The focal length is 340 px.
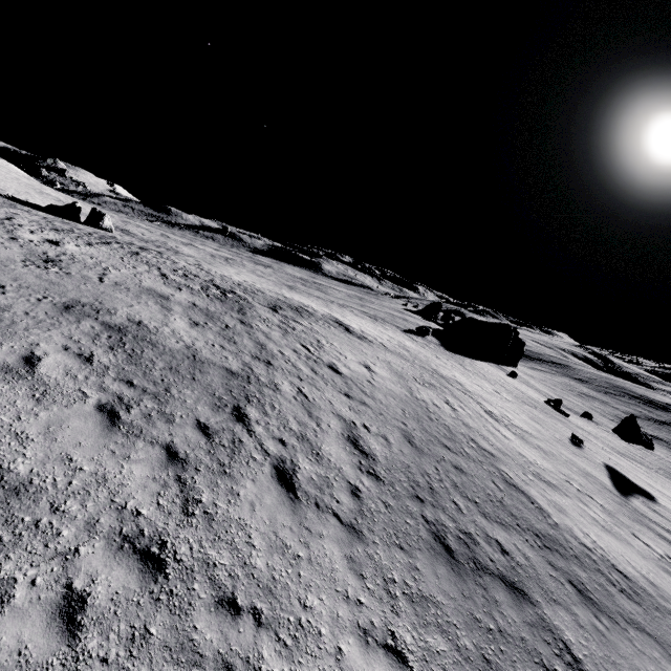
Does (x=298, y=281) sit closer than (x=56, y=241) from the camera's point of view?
No

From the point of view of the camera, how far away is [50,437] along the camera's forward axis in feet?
20.1

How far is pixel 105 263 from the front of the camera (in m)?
17.9

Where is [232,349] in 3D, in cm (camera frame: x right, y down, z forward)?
(-399, 55, 1297)

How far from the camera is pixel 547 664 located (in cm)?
646

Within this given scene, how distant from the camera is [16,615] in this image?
3930 millimetres

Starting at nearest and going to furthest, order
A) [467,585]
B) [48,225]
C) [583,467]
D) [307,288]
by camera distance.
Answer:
[467,585] → [583,467] → [48,225] → [307,288]

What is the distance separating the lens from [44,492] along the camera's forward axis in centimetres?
524

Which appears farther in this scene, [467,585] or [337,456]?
[337,456]

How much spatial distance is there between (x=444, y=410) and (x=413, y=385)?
7.77ft

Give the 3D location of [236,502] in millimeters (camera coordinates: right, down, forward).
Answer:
(-1963, 3314, 6648)

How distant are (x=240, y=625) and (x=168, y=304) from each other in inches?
524

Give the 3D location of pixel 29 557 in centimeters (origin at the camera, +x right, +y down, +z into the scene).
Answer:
(-406, 295, 446)

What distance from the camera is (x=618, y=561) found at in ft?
35.4

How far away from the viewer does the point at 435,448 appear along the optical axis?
12.4 m

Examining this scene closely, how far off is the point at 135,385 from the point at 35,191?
61.8 m

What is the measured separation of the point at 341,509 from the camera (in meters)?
7.80

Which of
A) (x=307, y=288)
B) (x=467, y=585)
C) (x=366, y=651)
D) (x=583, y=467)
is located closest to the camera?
(x=366, y=651)

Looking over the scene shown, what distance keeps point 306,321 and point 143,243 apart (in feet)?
91.9

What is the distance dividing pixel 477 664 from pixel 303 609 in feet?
11.0

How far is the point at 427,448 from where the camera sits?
1214cm

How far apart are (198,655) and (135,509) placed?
7.88ft

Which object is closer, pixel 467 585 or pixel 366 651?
pixel 366 651
